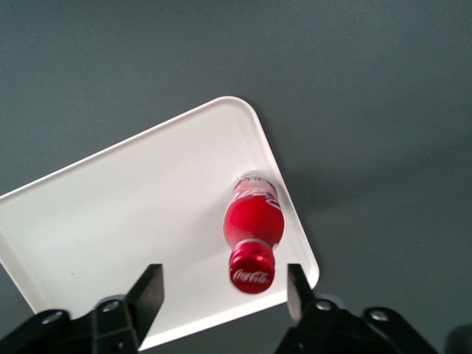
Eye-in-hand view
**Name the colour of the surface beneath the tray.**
The surface beneath the tray is dark grey.

**lateral delta fingertips to the tray near 133,222
Use centimeters.**
12.2 centimetres left to line up with the tray near 133,222.

**How far forward, along the gripper's axis, is the tray near 133,222 from the tips of the jaws in centimeters?**
The tray near 133,222 is 19.2 centimetres ahead.

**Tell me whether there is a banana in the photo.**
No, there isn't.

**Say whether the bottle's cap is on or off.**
The bottle's cap is on.

